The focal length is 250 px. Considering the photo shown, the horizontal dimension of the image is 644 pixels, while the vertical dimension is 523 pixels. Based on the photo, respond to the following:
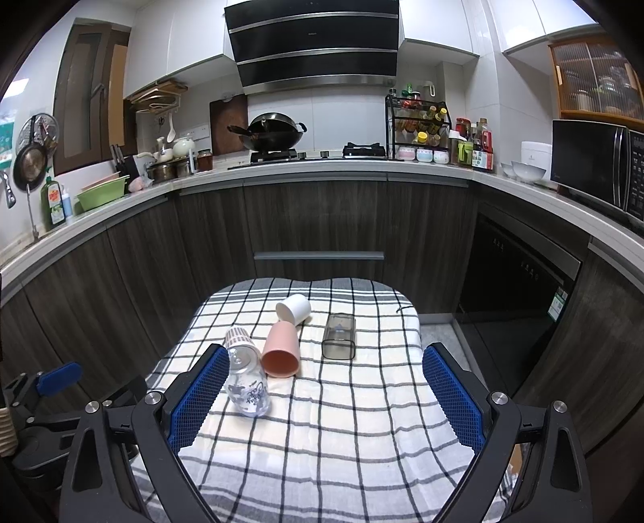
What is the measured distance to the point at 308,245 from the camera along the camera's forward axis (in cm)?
105.6

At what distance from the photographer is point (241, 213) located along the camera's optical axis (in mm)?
1004

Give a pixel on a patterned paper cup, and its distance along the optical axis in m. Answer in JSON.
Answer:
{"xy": [237, 336], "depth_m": 0.456}

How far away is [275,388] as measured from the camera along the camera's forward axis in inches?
16.36

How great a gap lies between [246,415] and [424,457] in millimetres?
291

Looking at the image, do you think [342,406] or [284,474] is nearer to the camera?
[284,474]

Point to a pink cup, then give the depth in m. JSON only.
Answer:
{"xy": [281, 350], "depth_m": 0.415}

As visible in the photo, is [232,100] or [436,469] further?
[232,100]

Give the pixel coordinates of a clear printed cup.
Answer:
(246, 381)

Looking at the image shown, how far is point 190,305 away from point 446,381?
132.9 centimetres

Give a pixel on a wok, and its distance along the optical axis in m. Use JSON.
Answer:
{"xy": [273, 135], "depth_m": 0.986}

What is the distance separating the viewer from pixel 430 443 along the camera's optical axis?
0.286 meters

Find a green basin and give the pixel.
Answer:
(100,195)

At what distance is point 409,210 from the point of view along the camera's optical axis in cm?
93.9

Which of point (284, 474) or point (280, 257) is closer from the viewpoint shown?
point (284, 474)

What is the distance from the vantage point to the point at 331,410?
0.374 m

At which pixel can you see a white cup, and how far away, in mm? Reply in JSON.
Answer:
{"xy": [294, 309], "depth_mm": 545}

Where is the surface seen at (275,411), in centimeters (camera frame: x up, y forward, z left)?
(-23.1, 37.0, 8.6)

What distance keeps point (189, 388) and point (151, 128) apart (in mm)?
1910

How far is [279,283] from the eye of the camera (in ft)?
2.485

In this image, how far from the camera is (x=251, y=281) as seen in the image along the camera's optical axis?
0.770 m

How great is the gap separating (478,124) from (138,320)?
1678 mm

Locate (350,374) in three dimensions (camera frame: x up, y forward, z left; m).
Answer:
(-0.189, 0.446, -0.046)
